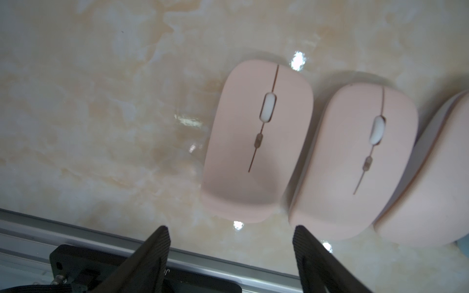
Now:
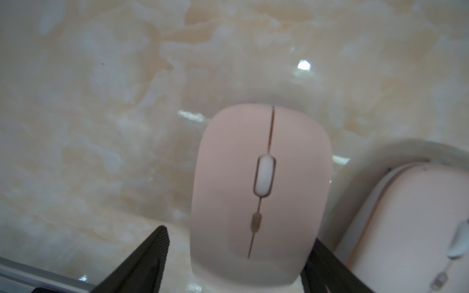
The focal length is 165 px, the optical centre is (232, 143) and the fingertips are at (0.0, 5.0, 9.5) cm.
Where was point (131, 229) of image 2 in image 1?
[143, 172]
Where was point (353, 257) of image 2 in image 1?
[308, 160]
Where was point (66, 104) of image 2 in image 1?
[93, 66]
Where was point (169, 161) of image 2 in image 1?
[173, 106]
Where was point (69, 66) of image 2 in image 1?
[96, 35]
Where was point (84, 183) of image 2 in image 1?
[106, 133]
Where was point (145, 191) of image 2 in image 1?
[155, 134]
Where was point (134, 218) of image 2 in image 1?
[146, 162]
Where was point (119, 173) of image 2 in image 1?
[134, 120]
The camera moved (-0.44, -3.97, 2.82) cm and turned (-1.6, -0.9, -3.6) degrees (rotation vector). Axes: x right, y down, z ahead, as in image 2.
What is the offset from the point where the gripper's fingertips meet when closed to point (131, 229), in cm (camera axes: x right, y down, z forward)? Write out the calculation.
Same point in image 1: (143, 172)
Lens distortion: small
Corrected for the turn = (143, 172) rotated by (1.6, 0.9, 3.6) degrees = (145, 162)
Shift in y = 162 − 229 = -67 px
Pixels from centre = 162 − 143 = 19 px
Depth = (focal length × move down − pixels from centre × move ahead) / shift = (165 × (-3.97) − 19 × 2.82) / (-67) = (-655.05 − 53.58) / (-67) = -708.63 / (-67) = 10.6 cm
Right of the camera ≈ -6.5 cm
Down from the camera ≈ 5.2 cm
From the fingertips = (right, down, depth) − fingertips = (-6.5, 5.2, 10.6) − (0.0, 5.0, 9.5) = (-6.5, 0.2, 1.1) cm
Is that point where the fingertips would close? no
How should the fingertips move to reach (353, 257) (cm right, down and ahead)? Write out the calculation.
Same point in image 1: (308, 160)
Lens distortion: small
Corrected for the turn = (308, 160) rotated by (1.6, 0.9, 3.6) degrees = (310, 160)
Shift in y = 160 − 257 = -97 px
Pixels from centre = 160 − 143 = 17 px
Depth = (focal length × move down − pixels from centre × move ahead) / shift = (165 × (-3.97) − 17 × 2.82) / (-97) = (-655.05 − 47.94) / (-97) = -702.99 / (-97) = 7.2 cm
Right of the camera ≈ 5.3 cm
Down from the camera ≈ 4.8 cm
From the fingertips = (right, down, depth) − fingertips = (5.3, 4.8, 7.2) − (0.0, 5.0, 9.5) = (5.3, -0.2, -2.3) cm
Is that point where the fingertips would close? no
